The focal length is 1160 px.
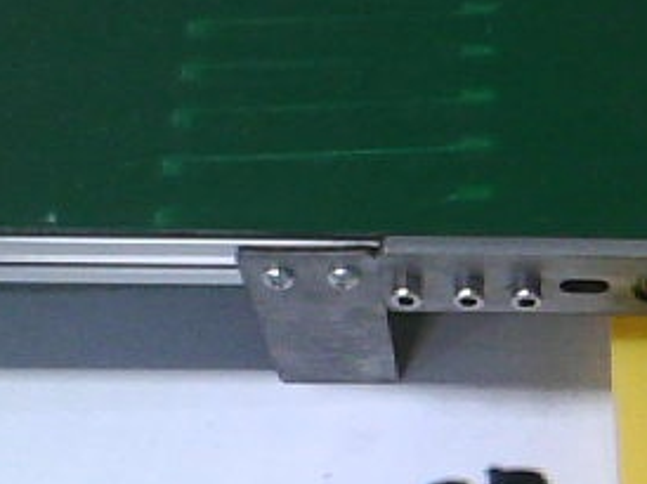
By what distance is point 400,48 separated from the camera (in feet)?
0.990

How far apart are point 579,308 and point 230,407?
107 mm

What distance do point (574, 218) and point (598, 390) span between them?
74 millimetres

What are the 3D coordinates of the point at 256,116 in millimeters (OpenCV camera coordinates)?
(-16, -31, 294)

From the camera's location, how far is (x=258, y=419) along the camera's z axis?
0.329 m

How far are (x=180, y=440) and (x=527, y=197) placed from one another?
0.403 feet

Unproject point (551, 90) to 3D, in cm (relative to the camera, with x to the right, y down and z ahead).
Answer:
(5.7, -3.8, 28.9)

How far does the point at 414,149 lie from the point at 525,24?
0.050m

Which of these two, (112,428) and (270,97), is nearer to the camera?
(270,97)

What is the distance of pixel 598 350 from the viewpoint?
32.7 cm

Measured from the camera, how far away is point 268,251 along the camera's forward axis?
276 mm

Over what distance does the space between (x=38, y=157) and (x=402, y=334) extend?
0.111m

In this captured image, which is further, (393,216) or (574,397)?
(574,397)

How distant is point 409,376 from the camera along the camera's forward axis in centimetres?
33.1

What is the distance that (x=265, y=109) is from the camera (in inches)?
11.62

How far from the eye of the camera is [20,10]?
12.65 inches

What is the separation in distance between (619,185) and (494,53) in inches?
2.02

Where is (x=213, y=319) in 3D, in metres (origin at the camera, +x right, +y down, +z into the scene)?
(-0.032, 0.023, 0.348)

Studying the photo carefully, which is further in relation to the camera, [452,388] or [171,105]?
[452,388]

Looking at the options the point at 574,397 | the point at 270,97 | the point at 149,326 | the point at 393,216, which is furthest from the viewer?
the point at 149,326

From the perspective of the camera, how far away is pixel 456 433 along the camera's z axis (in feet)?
1.048

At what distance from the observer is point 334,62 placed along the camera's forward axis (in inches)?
11.85

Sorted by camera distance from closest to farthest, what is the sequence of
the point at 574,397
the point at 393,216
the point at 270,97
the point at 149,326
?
the point at 393,216 < the point at 270,97 < the point at 574,397 < the point at 149,326
